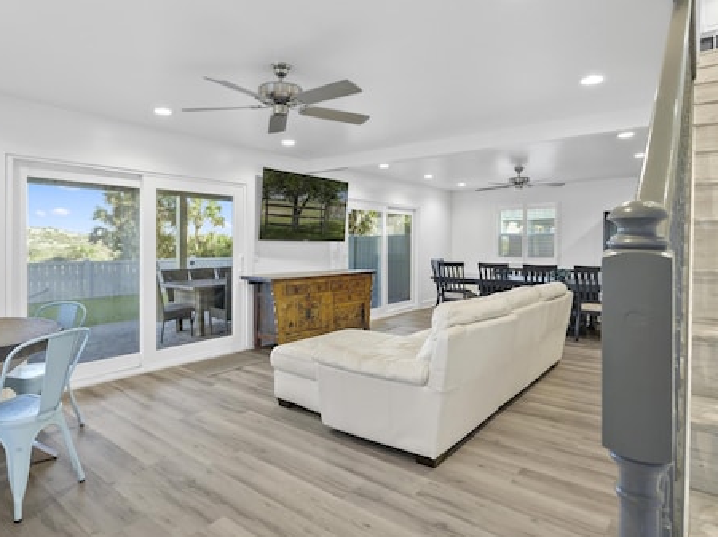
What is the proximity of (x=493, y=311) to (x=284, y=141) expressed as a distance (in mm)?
3240

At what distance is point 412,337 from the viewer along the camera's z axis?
354 cm

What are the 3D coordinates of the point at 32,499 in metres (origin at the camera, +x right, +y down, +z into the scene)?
(-1.71, 1.20, 2.22)

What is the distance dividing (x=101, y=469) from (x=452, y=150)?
438 cm

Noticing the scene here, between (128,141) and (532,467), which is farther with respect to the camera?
(128,141)

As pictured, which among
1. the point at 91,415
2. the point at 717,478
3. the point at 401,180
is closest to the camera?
the point at 717,478

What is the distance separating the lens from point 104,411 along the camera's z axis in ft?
11.0

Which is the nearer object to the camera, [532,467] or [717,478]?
[717,478]

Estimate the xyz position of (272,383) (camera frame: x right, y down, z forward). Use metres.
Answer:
(-0.84, 1.08, 4.14)

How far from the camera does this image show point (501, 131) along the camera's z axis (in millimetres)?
4612

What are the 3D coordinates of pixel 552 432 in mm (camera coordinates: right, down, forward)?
(1338, 1134, 3150)

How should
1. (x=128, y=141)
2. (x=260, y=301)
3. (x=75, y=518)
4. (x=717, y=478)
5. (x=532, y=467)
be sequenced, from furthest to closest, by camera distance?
(x=260, y=301), (x=128, y=141), (x=532, y=467), (x=75, y=518), (x=717, y=478)

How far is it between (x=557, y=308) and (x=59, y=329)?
4158mm

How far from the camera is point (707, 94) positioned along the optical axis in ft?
8.54

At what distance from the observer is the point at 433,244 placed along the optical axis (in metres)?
9.44

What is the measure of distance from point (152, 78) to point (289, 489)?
2.95m

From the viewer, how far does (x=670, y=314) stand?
0.54 metres

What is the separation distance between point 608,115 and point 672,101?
12.0 ft

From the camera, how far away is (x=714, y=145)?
223cm

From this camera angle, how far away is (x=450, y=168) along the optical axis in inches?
268

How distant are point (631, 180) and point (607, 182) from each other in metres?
0.37

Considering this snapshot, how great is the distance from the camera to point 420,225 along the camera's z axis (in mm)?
8963
